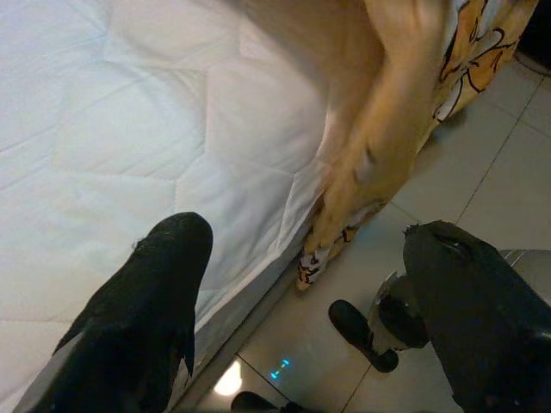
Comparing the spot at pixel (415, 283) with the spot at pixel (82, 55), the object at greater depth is the spot at pixel (82, 55).
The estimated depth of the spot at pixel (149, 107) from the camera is 0.280 metres.
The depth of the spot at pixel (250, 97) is 0.299 metres.
